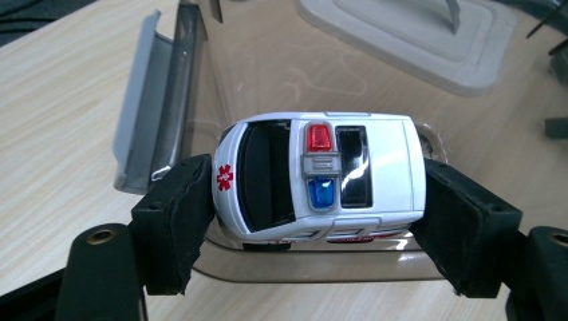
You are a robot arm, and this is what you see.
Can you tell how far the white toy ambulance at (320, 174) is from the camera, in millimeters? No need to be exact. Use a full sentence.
The z-distance from the camera to the white toy ambulance at (320, 174) is 72 millimetres.
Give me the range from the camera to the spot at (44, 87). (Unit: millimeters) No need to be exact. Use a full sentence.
The distance from the camera to the spot at (44, 87) is 266 millimetres.
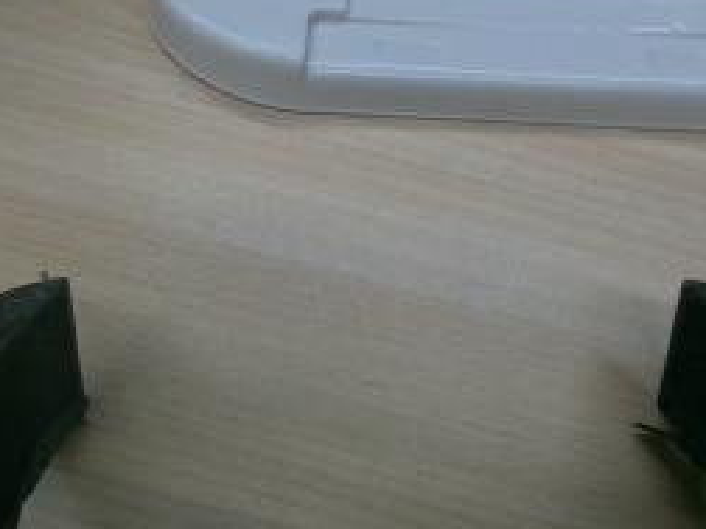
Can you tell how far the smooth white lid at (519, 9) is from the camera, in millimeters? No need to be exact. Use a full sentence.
The z-distance from the camera to the smooth white lid at (519, 9) is 131 millimetres.
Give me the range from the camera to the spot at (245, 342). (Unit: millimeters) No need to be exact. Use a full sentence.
The distance from the camera to the spot at (245, 342) is 100 millimetres.
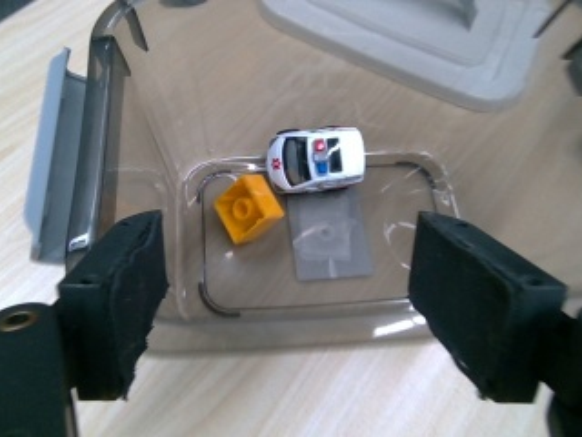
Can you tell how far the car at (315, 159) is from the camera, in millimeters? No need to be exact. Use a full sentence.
The z-distance from the camera to the car at (315, 159) is 248 millimetres.
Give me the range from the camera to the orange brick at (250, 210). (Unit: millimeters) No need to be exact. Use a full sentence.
The distance from the camera to the orange brick at (250, 210) is 250 millimetres.
